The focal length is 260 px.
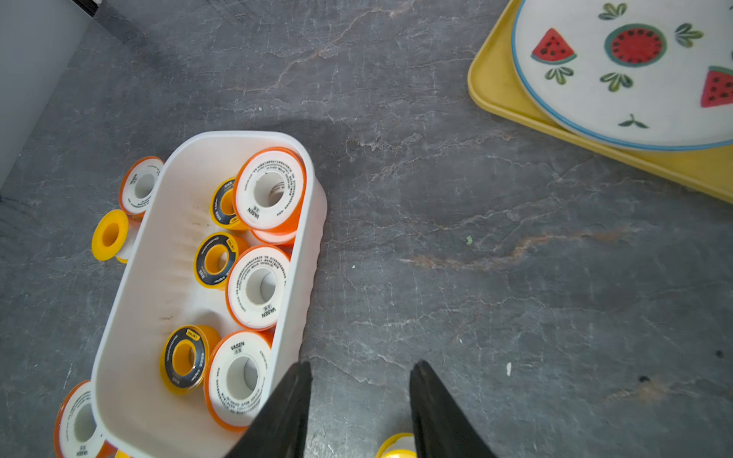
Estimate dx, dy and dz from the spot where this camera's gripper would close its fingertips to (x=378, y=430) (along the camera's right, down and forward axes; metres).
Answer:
(0.016, 0.101, 0.110)

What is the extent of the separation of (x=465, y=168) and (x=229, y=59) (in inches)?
13.82

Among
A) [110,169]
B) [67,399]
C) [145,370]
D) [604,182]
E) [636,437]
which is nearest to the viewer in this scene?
[636,437]

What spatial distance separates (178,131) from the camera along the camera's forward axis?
13.86 inches

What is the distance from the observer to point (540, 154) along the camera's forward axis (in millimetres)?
226

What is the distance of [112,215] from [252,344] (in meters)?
0.25

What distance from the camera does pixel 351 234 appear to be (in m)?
0.25

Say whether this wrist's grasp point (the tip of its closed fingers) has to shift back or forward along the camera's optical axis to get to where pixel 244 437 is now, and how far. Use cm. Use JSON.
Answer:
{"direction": "back", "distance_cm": 3.2}

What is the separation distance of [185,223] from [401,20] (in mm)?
323

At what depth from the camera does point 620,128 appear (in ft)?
0.66

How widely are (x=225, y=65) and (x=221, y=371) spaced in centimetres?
36.3

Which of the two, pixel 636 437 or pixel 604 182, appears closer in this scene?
pixel 636 437

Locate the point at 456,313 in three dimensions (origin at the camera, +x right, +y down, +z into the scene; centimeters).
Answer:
(8.1, 6.6, 21.3)

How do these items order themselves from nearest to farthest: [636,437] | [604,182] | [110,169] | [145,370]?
[636,437] < [604,182] < [145,370] < [110,169]

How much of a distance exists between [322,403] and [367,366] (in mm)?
50

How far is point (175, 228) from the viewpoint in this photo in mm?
260

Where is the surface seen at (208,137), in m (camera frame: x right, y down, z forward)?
(-0.143, -0.080, 0.245)

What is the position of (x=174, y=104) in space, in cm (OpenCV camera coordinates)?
(-26.3, -16.5, 36.8)

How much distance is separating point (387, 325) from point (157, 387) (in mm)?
216

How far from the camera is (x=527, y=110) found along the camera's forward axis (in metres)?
0.23

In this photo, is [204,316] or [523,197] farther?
[204,316]

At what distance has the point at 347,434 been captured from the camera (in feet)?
0.69

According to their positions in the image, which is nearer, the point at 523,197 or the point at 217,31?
the point at 523,197

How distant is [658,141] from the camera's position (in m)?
0.19

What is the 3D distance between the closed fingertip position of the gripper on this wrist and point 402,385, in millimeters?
138

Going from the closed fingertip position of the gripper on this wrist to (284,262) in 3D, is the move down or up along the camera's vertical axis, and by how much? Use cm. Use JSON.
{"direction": "up", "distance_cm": 2.1}

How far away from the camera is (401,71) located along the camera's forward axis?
284 mm
